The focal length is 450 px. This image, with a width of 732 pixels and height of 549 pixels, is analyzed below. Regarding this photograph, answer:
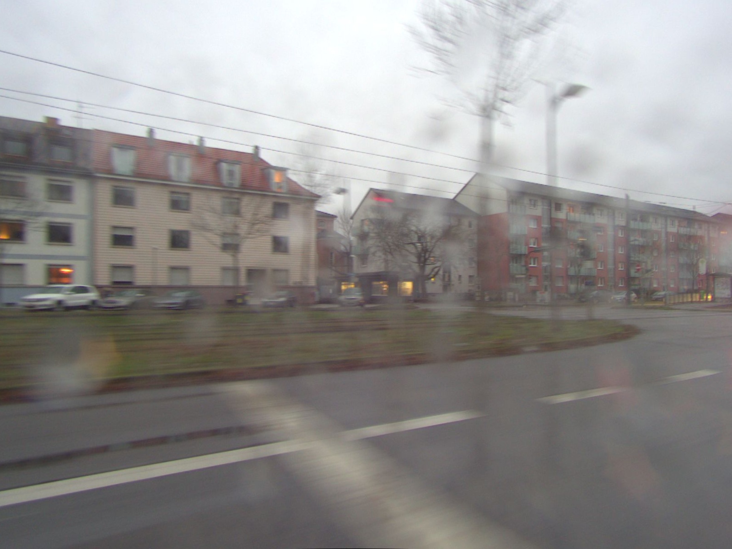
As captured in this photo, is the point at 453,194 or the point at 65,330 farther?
the point at 453,194

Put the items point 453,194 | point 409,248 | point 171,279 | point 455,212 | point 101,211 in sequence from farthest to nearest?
1. point 453,194
2. point 455,212
3. point 409,248
4. point 171,279
5. point 101,211

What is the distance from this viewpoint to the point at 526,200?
210 feet

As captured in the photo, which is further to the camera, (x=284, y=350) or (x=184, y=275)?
(x=184, y=275)

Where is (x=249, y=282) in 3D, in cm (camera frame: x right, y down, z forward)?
(-1099, 73, 4204)

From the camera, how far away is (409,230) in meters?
60.0

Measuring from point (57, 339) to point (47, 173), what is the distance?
97.5 ft

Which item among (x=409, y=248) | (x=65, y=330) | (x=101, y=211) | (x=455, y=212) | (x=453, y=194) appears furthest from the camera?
(x=453, y=194)

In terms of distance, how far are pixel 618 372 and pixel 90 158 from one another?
3887 cm

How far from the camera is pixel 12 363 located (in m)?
6.35

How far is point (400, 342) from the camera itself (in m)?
9.05

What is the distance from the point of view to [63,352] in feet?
25.0

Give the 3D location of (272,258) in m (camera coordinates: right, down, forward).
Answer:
(-8.61, -1.43, 41.48)

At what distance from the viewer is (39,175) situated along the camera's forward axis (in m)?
32.3

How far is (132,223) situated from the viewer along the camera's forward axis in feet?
116

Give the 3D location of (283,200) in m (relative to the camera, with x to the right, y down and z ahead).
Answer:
(-7.78, -6.69, 42.27)

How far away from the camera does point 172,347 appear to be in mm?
8261

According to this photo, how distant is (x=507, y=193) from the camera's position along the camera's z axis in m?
63.5

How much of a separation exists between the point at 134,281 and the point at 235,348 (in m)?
31.9

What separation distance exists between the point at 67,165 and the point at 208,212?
1050 cm

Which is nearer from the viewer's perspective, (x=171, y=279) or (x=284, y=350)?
(x=284, y=350)

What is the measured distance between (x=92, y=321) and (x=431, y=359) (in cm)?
1152

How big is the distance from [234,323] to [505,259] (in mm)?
53004
